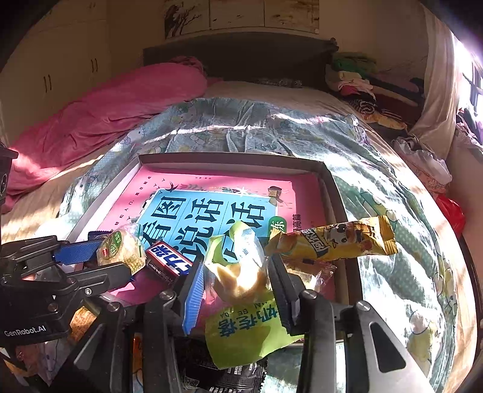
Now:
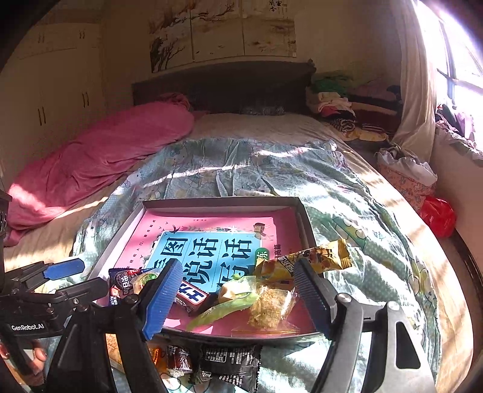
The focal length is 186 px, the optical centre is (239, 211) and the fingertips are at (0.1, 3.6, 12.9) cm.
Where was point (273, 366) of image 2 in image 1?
[282, 375]
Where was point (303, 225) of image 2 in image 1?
[328, 195]
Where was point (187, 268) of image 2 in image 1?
[181, 235]
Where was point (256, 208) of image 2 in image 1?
[272, 169]
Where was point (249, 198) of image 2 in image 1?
[265, 156]
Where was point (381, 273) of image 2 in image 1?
[411, 265]
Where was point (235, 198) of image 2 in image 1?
[247, 155]
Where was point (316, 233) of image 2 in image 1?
[344, 206]
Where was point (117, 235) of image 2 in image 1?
[104, 192]
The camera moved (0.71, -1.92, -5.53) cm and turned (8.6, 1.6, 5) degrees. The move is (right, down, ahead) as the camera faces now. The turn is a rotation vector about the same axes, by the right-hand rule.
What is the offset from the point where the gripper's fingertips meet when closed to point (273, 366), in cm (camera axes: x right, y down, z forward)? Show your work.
In image 1: (282, 375)
Lens distortion: noticeable, but triangulation still works here
With the camera's turn undone = (282, 375) rotated by (-8.6, -1.6, -5) degrees = (301, 426)
Disparity in y = 426 - 366 = 60 px
Pixels from centre = 426 - 211 = 215 px
Depth = (focal length × move down - pixels from centre × move ahead) / disparity = (186 × (-1.92) - 215 × (-5.53)) / 60 = (-357.12 - (-1188.95)) / 60 = 831.83 / 60 = 13.9 cm
Right of the camera ≈ 3.5 cm
Down from the camera ≈ 15.9 cm
From the fingertips = (right, down, depth) - fingertips = (3.5, 15.9, 13.9) - (0.1, 3.6, 12.9) = (3.4, 12.3, 1.0) cm
Between the fingers? no
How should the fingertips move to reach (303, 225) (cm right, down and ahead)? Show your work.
In image 1: (328, 195)
Lens distortion: too large to triangulate
Depth by eye ≈ 27.3 cm
Right of the camera ≈ 9.8 cm
Down from the camera ≈ 2.2 cm
From the fingertips = (right, down, depth) - fingertips = (9.8, 2.2, 27.3) - (0.1, 3.6, 12.9) = (9.7, -1.4, 14.4) cm
Between the fingers? no
